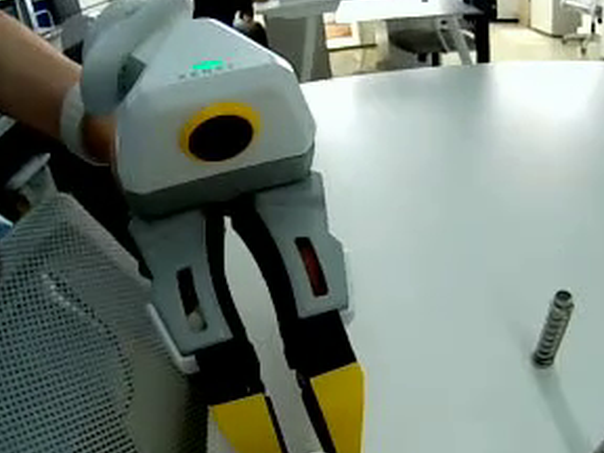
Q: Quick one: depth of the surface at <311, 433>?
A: Depth: 0.245 meters.
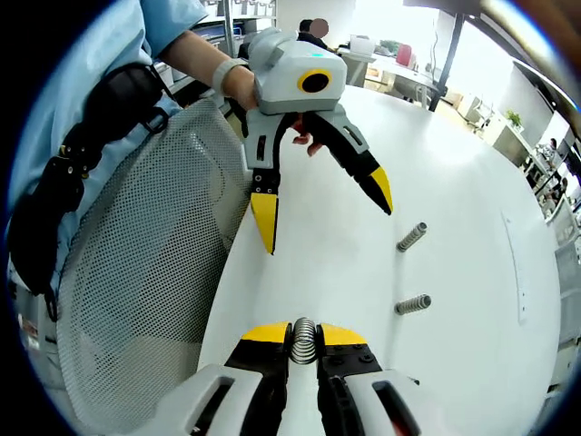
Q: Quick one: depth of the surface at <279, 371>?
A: Depth: 0.061 meters.
